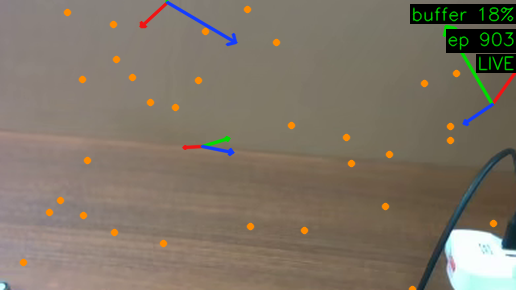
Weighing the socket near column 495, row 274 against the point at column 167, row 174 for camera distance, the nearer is the socket near column 495, row 274.
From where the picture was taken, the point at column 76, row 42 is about 25.4 inches away.
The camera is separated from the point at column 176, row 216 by 19.2 inches.
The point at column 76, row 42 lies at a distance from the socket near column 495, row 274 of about 23.7 inches.
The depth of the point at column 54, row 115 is 27.5 inches.
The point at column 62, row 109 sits 27.2 inches from the camera.
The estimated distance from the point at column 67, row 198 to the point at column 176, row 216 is 5.3 inches.
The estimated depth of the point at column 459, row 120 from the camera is 23.2 inches.
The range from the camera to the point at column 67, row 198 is 20.7 inches.
